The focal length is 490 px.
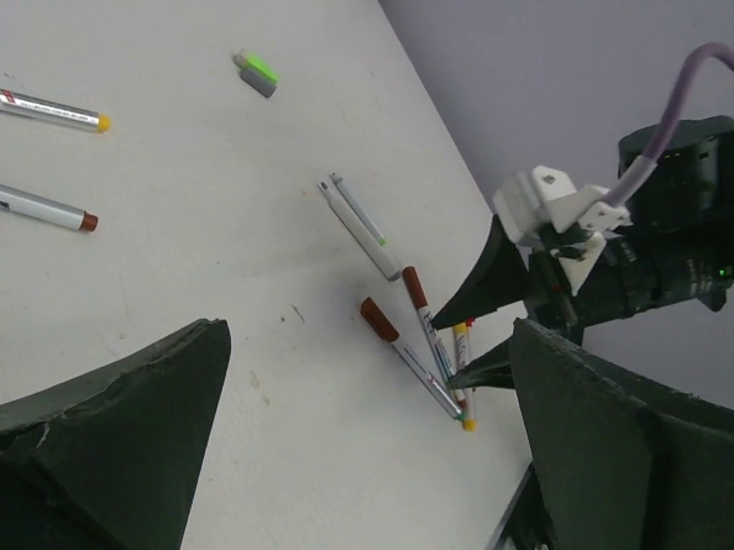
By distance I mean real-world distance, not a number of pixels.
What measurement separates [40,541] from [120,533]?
19mm

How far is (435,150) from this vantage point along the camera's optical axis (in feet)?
2.26

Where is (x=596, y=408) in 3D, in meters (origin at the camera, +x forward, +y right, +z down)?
(0.091, 0.043, 0.025)

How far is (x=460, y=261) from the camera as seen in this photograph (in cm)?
58.8

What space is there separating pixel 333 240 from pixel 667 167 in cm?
24.8

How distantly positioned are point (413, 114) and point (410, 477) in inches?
19.62

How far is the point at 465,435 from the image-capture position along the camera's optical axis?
1.435ft

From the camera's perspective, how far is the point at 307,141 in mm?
453

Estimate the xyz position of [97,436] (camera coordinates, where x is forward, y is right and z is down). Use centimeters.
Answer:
(8.0, -4.5, 2.7)

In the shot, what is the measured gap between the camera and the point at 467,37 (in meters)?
0.76

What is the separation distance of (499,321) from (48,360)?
0.49 meters

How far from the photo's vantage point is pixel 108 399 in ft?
0.28

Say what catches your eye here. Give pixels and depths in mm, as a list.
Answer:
- uncapped white barrel (360, 234): 440 mm

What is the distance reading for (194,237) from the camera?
0.31 m

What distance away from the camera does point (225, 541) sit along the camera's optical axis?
241mm

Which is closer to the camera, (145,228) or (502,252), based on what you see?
(145,228)

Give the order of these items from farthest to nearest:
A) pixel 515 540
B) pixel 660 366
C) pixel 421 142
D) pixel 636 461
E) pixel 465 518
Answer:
pixel 660 366, pixel 421 142, pixel 515 540, pixel 465 518, pixel 636 461

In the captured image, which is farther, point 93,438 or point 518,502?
point 518,502
